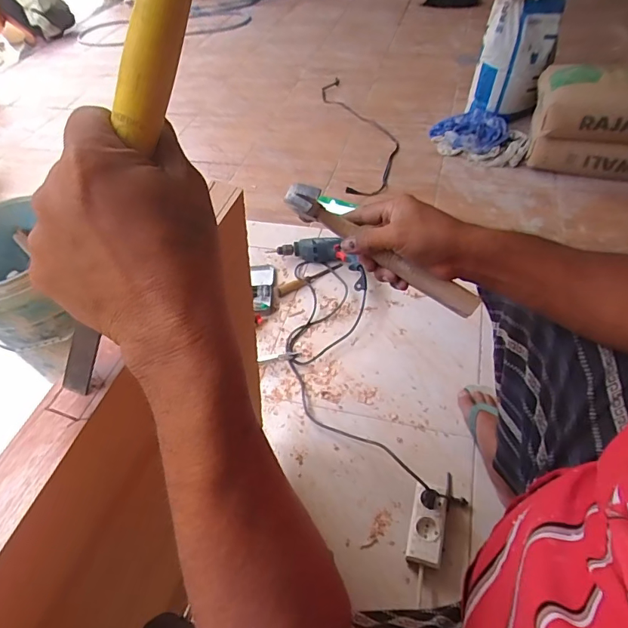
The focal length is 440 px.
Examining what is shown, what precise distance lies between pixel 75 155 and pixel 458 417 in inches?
36.13

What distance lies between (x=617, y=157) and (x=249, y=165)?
1316 millimetres

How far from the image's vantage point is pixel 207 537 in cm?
23.3

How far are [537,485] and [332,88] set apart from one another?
215.0 centimetres

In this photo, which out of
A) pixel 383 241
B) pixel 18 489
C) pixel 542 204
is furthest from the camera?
pixel 542 204

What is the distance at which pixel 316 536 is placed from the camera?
0.286 meters

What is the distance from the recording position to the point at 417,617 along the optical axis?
1.405ft

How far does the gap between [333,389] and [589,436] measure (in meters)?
0.600

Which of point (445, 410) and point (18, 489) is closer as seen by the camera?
point (18, 489)

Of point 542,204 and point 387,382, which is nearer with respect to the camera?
point 387,382

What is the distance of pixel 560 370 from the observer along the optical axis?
1.665ft

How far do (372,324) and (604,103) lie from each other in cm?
102.6

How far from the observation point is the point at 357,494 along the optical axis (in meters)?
0.874

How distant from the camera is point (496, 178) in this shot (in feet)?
5.182

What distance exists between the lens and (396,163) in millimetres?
1741

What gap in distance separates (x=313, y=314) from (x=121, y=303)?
0.974 meters

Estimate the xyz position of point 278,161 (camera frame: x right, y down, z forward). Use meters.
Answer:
(-0.145, -0.633, 1.823)

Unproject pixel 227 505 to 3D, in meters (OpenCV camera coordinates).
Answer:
(-0.045, 0.100, 0.231)

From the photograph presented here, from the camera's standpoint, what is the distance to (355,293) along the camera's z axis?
3.910 feet

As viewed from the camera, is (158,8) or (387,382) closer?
(158,8)

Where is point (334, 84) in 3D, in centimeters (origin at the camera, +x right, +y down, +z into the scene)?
(10.4, -115.1, 220.5)

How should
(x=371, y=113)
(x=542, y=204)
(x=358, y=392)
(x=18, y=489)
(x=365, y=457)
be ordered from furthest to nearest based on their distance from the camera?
(x=371, y=113) → (x=542, y=204) → (x=358, y=392) → (x=365, y=457) → (x=18, y=489)

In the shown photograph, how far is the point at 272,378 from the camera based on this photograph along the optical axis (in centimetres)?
106.3
